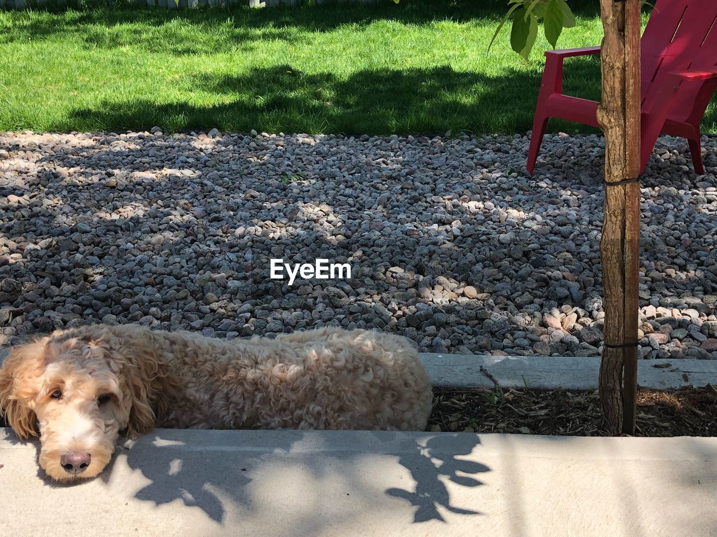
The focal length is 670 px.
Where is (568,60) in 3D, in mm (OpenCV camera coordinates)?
(2814, -2791, 9000)

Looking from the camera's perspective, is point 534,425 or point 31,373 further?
point 534,425

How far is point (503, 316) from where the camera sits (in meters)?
3.65

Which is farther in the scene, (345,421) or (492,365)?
(492,365)

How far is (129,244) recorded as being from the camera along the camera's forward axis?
4.50m

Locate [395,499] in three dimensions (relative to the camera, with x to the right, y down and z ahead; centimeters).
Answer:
(11, 67, 196)

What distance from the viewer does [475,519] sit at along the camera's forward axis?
74.7 inches

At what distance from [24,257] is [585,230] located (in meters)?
3.73

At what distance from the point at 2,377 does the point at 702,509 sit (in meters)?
2.23

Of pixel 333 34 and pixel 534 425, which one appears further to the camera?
pixel 333 34

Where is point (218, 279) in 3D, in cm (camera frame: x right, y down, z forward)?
(-85, 7, 407)

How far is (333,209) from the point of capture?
201 inches

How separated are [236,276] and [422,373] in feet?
6.11

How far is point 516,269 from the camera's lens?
4168 mm

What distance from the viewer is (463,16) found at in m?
11.5

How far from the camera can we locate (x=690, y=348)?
328 centimetres

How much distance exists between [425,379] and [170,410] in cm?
96

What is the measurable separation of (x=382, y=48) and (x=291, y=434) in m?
8.30

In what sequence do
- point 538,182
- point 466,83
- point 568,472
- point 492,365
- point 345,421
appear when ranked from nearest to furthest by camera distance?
1. point 568,472
2. point 345,421
3. point 492,365
4. point 538,182
5. point 466,83

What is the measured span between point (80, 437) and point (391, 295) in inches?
85.6

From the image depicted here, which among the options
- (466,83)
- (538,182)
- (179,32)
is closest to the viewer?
(538,182)

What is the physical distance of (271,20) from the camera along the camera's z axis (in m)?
11.2

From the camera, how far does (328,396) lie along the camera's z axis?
2432 millimetres
